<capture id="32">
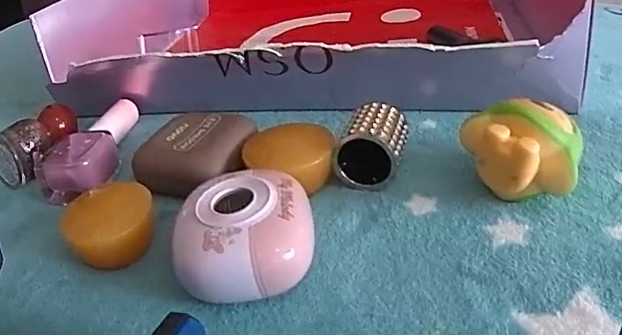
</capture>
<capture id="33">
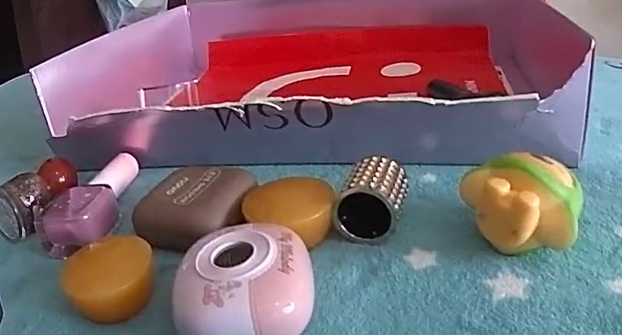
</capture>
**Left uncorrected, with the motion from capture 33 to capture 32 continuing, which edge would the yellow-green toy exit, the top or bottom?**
Top

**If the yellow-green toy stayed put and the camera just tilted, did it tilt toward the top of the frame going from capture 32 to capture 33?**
Yes

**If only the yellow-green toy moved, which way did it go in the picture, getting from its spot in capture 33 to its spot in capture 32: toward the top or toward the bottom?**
Toward the top

